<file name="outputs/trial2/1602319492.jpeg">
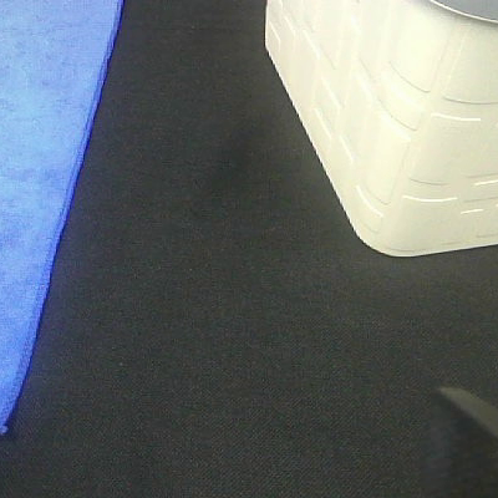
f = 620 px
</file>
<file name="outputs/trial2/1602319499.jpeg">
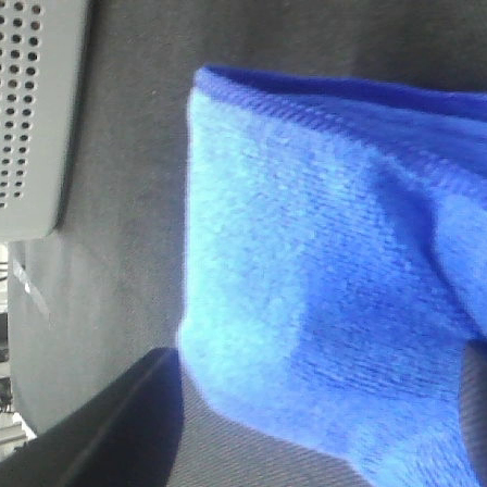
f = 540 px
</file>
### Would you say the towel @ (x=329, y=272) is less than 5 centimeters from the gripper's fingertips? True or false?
true

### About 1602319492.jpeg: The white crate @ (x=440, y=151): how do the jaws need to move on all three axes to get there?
14 centimeters right, 1 centimeter up, 25 centimeters forward

